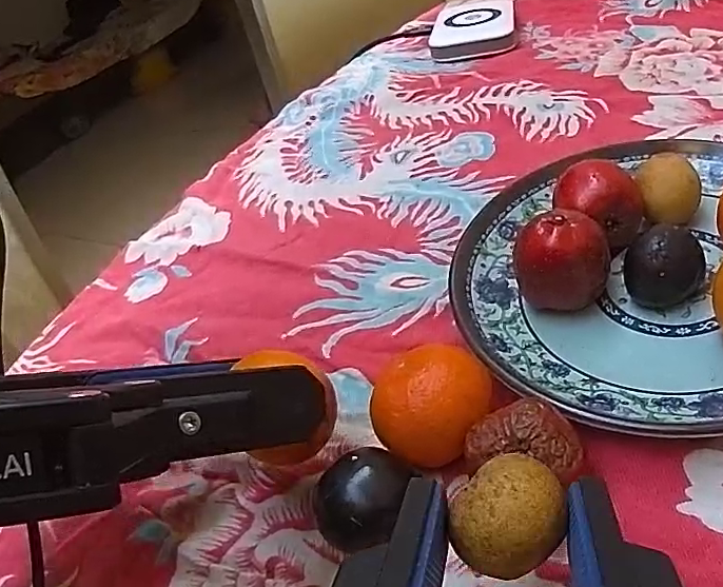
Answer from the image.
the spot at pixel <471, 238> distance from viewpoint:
229 millimetres
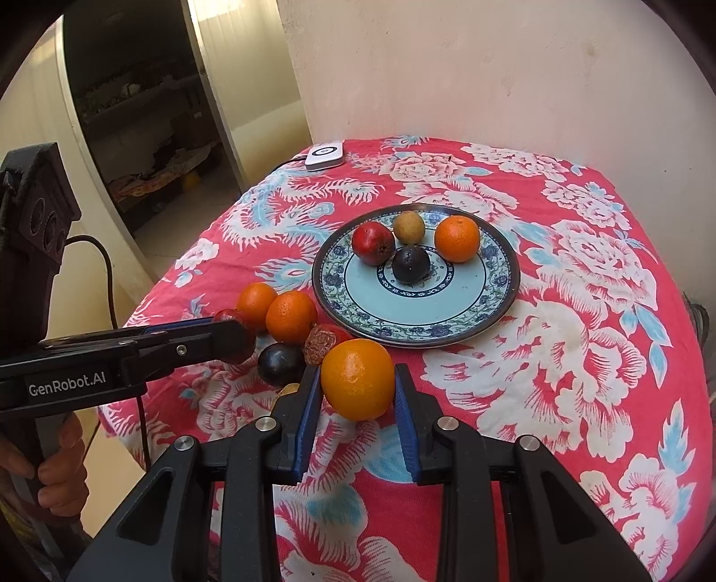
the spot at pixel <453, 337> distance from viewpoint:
143 millimetres
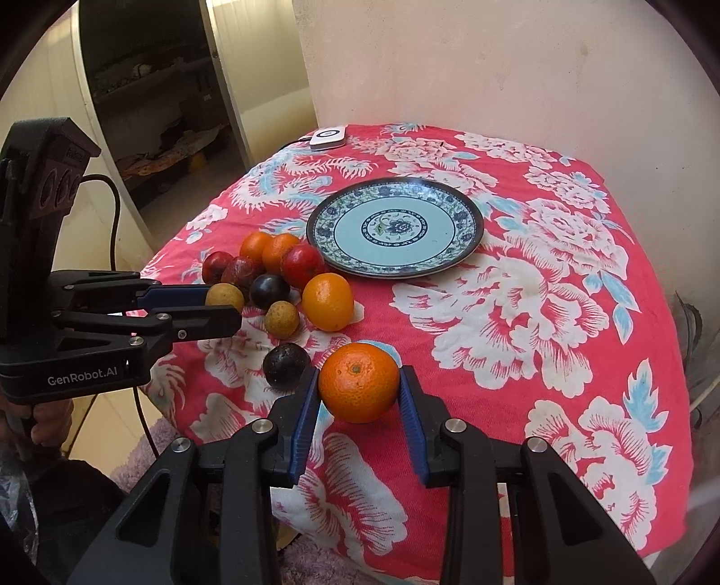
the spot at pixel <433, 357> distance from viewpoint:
153 millimetres
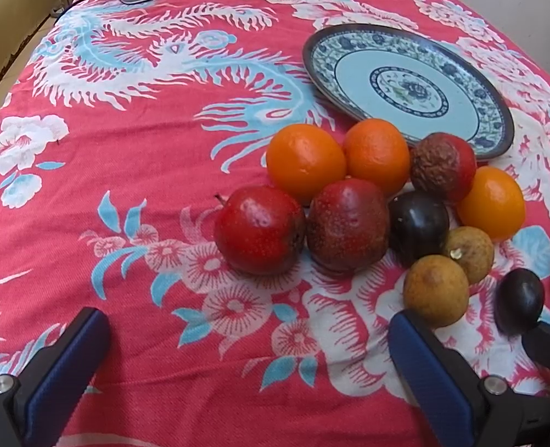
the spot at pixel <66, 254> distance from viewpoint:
120 millimetres
